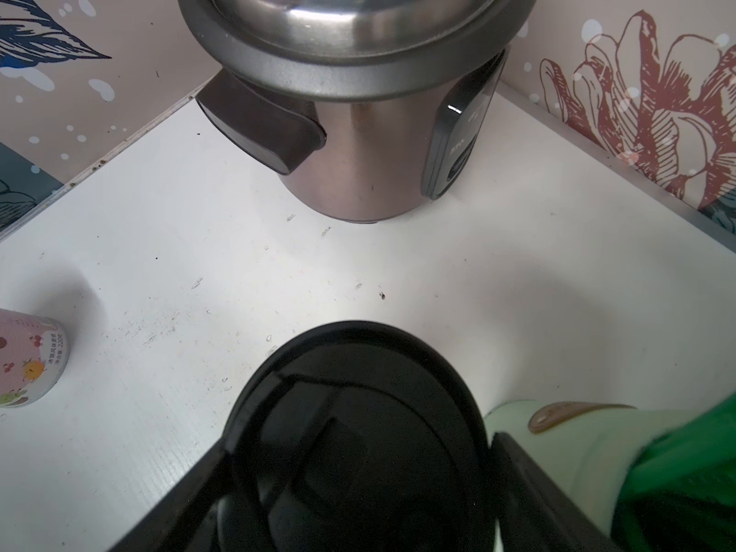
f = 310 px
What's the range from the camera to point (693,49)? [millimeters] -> 261
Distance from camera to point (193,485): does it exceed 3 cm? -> Yes
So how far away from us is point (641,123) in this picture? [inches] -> 12.5
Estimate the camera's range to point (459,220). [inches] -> 12.2
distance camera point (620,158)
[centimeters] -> 35.2
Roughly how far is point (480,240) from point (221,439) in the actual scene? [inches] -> 10.9
